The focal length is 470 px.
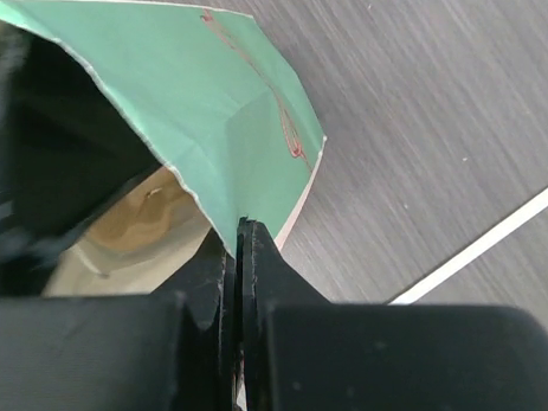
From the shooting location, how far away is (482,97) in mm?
398

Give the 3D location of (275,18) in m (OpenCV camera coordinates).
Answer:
(0.001, -0.162, 0.392)

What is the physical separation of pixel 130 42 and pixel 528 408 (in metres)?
0.128

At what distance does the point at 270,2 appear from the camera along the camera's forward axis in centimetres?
39.1

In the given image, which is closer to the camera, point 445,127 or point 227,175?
point 227,175

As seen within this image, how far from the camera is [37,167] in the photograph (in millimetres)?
125

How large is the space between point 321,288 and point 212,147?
0.311 m

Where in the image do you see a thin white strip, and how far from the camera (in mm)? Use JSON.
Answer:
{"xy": [510, 228], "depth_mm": 412}

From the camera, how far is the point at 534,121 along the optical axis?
39.9cm

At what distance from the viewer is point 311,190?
1.350ft

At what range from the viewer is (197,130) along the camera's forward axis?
5.09 inches

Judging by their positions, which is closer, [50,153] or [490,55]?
[50,153]

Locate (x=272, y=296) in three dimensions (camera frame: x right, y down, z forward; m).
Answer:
(0.000, 0.016, 0.086)

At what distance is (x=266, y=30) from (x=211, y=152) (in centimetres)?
29.7

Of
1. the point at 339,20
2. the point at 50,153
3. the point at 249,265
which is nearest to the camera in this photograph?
the point at 249,265

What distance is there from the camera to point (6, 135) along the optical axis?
0.115m

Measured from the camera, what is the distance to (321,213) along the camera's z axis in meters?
0.414

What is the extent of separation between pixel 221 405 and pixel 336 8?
38.2cm
